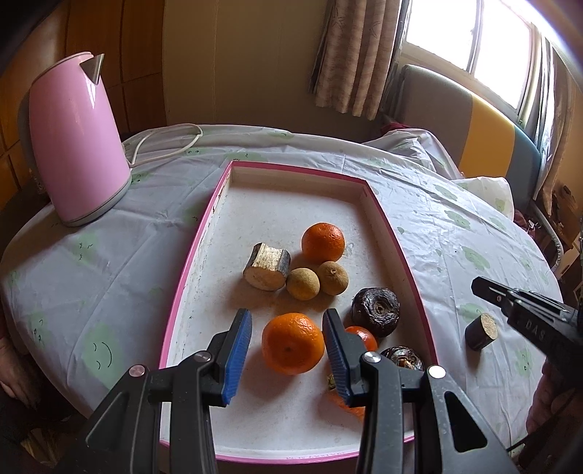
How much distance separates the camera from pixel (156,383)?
Its depth is about 6 cm.
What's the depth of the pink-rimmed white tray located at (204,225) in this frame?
19 cm, roughly.
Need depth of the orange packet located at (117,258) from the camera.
I can't spot any orange packet.
